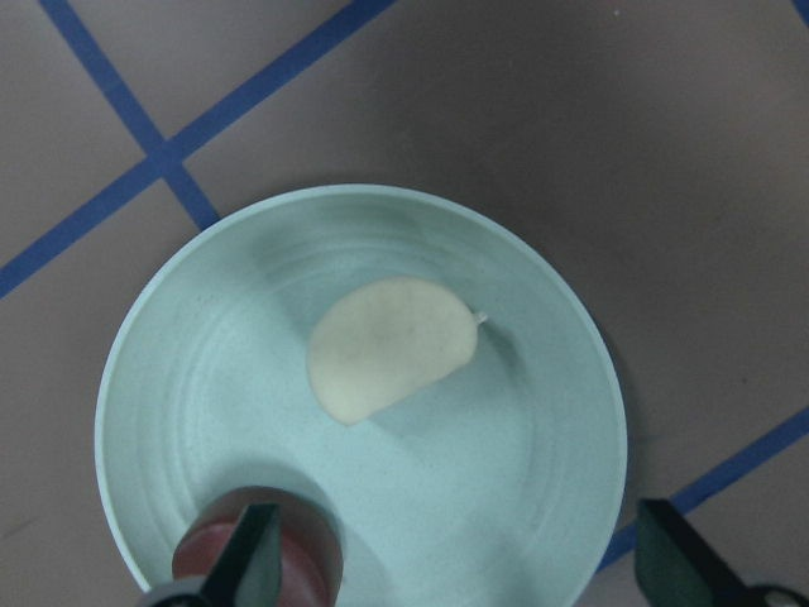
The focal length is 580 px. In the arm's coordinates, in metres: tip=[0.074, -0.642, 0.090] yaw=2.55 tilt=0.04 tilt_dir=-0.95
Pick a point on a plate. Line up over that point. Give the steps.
Plate: pixel (473, 496)
Where the gripper would land: (445, 427)
Error right in the image: about 0.011 m
Error up in the image: about -0.030 m
Image right, in the arm's axes = (cos(yaw), sin(yaw)) = (cos(2.55), sin(2.55)) = (-0.830, 0.558)
Image up, in the arm's axes = (-sin(yaw), cos(yaw)) = (-0.558, -0.830)
Move = error right * image right + error up * image up = 0.011 * (-0.830, 0.558) + (-0.030) * (-0.558, -0.830) = (0.008, 0.031) m
New position = tip + move = (0.074, -0.642) + (0.008, 0.031) = (0.082, -0.611) m
Distance to move = sqrt(0.008^2 + 0.031^2) = 0.032 m
Already lined up (within 0.02 m)? 0.032 >= 0.02, so no
